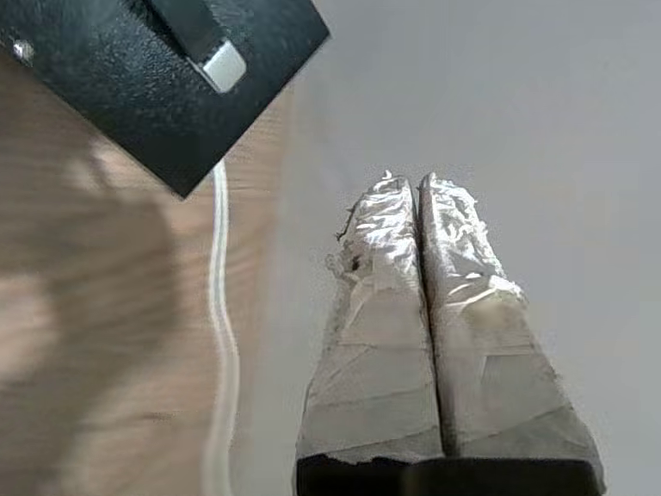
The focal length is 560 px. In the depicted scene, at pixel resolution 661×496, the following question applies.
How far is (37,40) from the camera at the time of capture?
28.6cm

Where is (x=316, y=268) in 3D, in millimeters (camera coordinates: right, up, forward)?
(-14, -20, 574)

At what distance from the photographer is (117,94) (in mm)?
321

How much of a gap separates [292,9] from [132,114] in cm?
12.9

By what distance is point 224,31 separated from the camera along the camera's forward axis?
34.3 cm

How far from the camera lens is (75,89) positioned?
30.6 cm

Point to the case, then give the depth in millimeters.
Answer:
(96, 45), 303 millimeters

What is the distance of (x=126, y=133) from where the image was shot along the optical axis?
1.095 feet

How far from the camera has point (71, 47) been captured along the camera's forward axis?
297 millimetres

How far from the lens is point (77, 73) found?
30.4cm

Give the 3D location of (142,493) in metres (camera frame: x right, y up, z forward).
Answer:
(-0.211, -0.276, 0.645)

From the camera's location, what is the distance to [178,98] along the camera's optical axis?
345 millimetres

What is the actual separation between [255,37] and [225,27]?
0.024 metres
